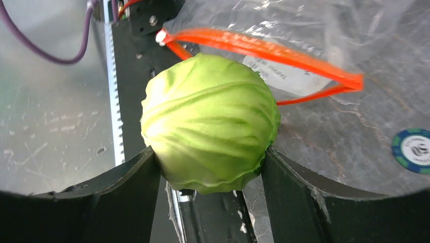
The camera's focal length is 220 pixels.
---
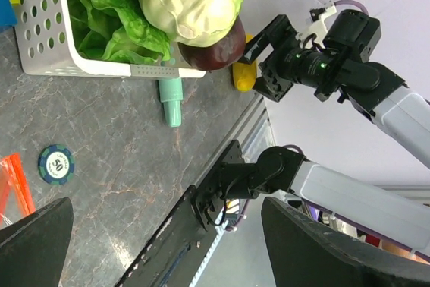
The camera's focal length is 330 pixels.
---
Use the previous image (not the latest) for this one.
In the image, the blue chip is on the right.
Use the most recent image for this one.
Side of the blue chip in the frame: left.
